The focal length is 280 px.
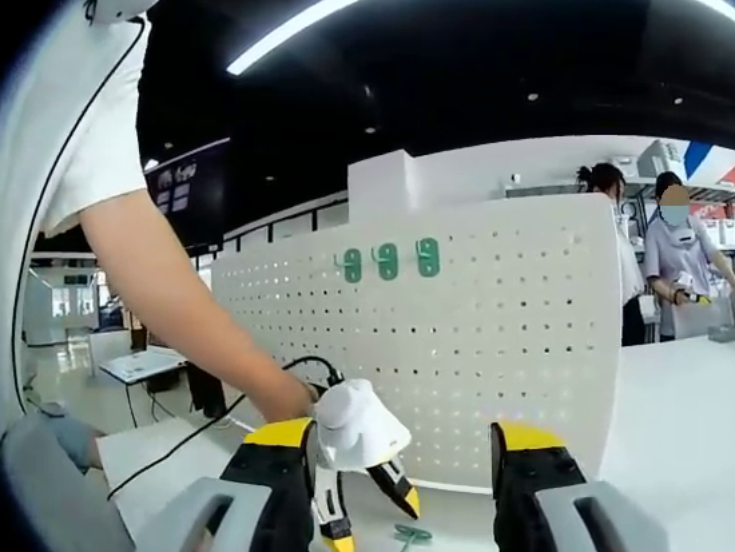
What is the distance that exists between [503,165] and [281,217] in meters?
3.46

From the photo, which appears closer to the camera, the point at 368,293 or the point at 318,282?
the point at 368,293

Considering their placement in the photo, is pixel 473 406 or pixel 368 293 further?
pixel 368 293

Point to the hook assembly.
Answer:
[412,540]

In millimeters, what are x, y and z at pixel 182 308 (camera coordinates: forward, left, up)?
(197, 154, -24)

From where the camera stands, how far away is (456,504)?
0.847 ft

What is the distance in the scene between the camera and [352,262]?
1.230ft

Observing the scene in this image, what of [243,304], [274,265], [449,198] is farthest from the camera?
[449,198]

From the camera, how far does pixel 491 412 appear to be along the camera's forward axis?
27.8 centimetres

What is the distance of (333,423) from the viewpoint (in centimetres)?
18.5

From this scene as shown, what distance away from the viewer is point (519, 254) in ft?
0.89

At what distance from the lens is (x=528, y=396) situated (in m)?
0.26

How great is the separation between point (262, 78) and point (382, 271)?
249.4cm

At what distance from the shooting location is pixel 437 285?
316 millimetres

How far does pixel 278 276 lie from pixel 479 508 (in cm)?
44.9

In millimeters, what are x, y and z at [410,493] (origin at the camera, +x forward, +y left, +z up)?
(251, -43, -249)

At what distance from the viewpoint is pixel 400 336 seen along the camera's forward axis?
1.110 feet

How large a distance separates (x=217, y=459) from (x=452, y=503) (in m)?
0.40
